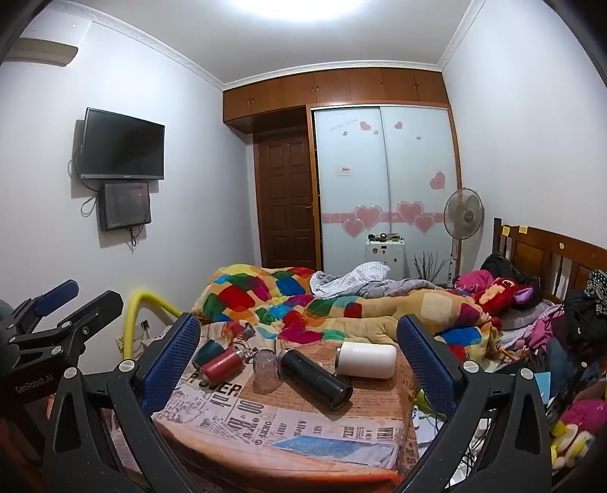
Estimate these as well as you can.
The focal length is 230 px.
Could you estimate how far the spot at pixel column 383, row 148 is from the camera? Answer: It's 204.9 centimeters away.
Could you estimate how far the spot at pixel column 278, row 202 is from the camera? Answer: It's 305.4 centimeters away.
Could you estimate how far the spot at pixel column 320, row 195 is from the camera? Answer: It's 232.5 centimeters away.
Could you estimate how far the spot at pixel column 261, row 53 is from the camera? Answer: It's 164.3 centimeters away.
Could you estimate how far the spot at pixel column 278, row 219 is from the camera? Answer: It's 309.9 centimeters away.
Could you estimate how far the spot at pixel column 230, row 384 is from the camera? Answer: It's 50.1 centimeters away.
